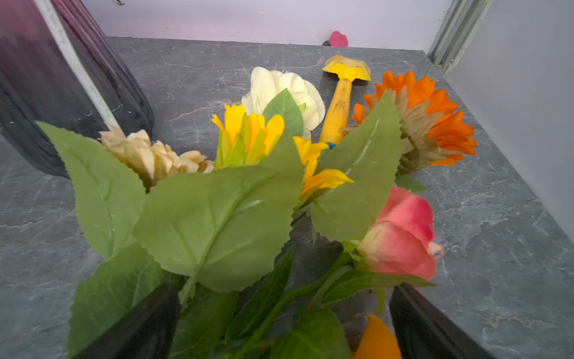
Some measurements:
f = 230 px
> Estimate depth: point (192, 344). Report lengths in mm. Roughly is fine. Answer in a sentence.
Looking through the camera, point (192, 344) is about 116 mm away.
> When you look at this photo, can you tell me which of the two, point (367, 79) or point (550, 352), is positioned farther away from the camera that took it? Answer in a sentence.
Of the two, point (367, 79) and point (550, 352), the farther is point (367, 79).
> So how far away from us is point (491, 15) in this picture, in mm? Roughly is fine. Answer in a sentence.
Relative to the camera, point (491, 15) sits at a depth of 317 mm.
> What's the camera depth reading for point (160, 271), in mm? Roughly is fine. Answer in a sentence.
From the viewpoint of this photo, point (160, 271) is 114 mm away.
